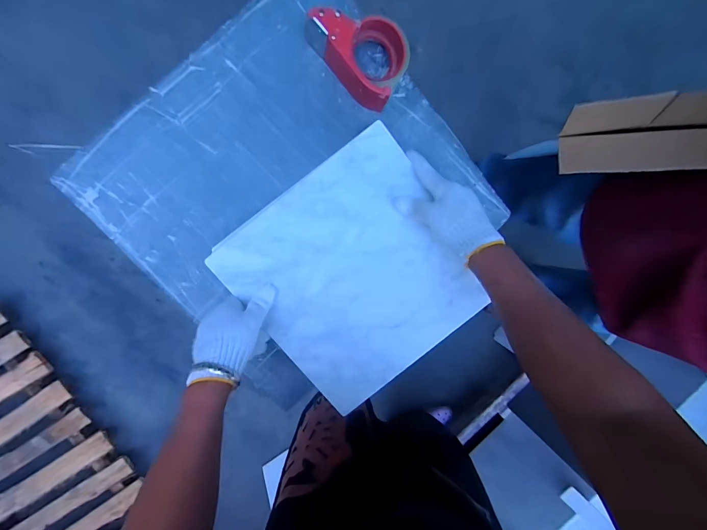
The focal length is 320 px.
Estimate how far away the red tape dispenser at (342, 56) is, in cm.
45.2
